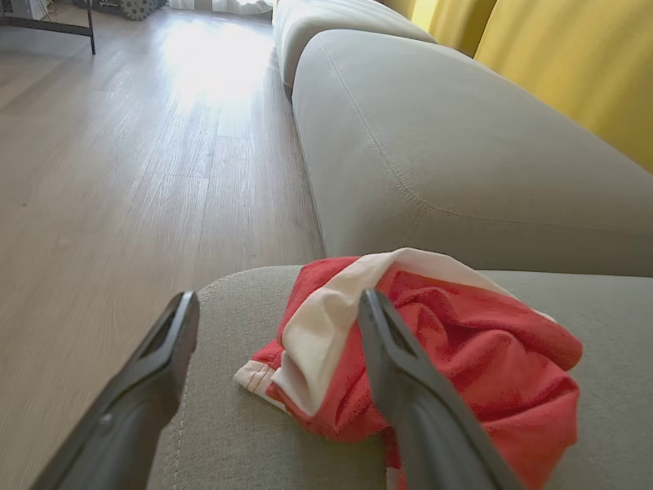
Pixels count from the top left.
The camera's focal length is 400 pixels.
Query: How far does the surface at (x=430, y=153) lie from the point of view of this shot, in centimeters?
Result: 63.6 centimeters
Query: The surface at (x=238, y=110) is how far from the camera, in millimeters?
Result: 1579 millimeters
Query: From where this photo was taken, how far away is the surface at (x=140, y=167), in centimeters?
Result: 112.3 centimeters
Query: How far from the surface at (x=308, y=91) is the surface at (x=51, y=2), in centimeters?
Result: 253.6 centimeters
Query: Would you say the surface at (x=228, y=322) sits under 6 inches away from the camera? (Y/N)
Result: N
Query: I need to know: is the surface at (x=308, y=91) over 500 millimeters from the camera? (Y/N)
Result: Y
